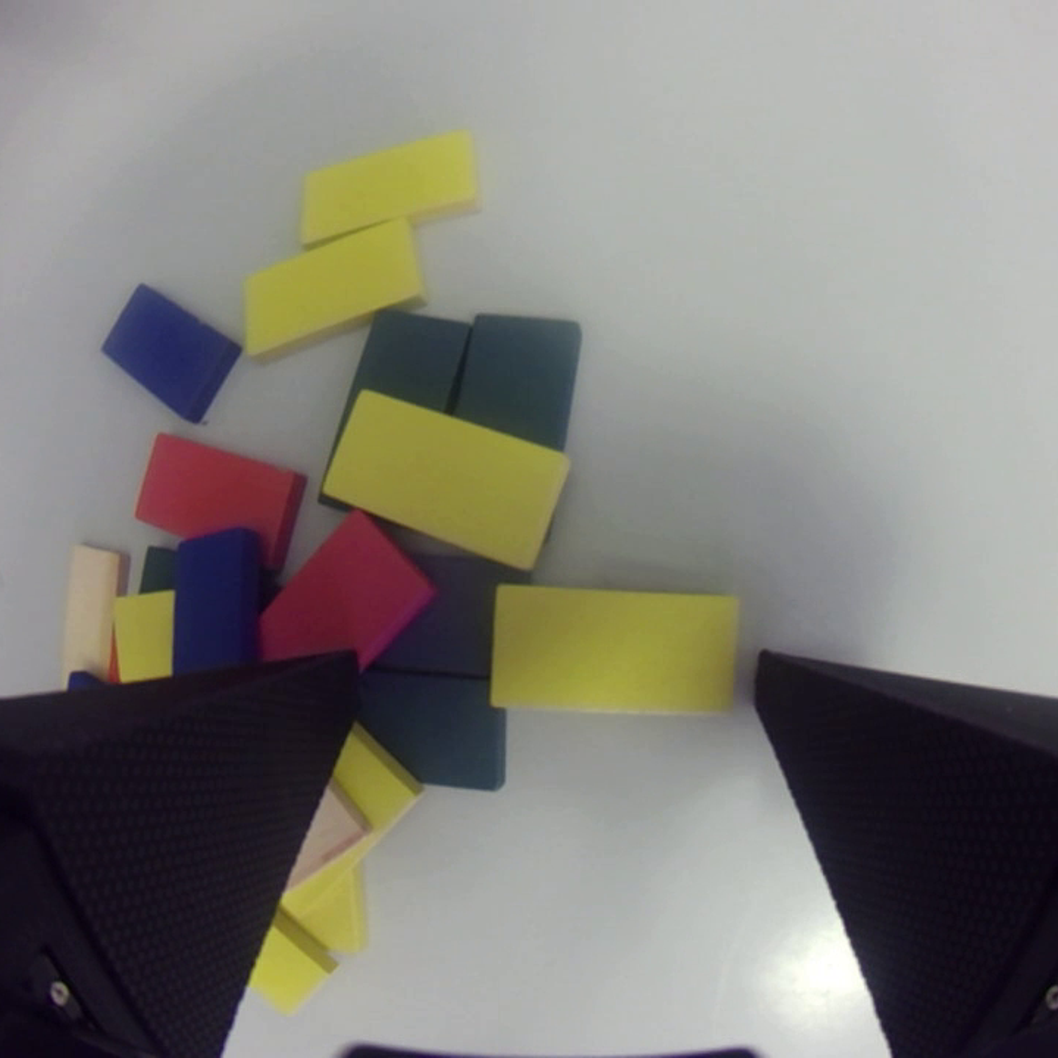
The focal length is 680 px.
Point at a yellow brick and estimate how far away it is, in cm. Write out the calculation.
Pixel: (614, 648)
Opposite edges: (493, 645), (735, 657)
Apparent span = √((735 - 493)² + (657 - 645)²) = 242 px
Real span ≈ 4.2 cm
Depth = focal length × real span / apparent span = 680 × 4.2 / 242 = 11.8 cm
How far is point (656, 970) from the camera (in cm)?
10.8
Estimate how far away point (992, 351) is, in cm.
11.7
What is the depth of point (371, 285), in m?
0.13
